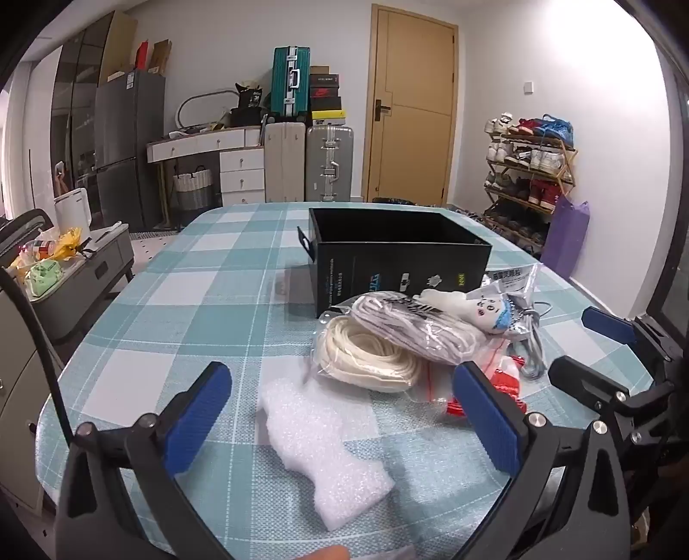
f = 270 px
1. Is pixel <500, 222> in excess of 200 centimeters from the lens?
No
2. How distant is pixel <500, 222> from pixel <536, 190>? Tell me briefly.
Roughly 38.5 centimeters.
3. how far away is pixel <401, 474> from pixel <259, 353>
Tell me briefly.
Close to 13.5 centimeters.
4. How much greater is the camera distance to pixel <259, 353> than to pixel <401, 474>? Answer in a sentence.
I'd say 7.8 centimeters.
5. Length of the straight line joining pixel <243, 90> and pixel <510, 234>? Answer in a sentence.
It comes to 214.5 centimeters.
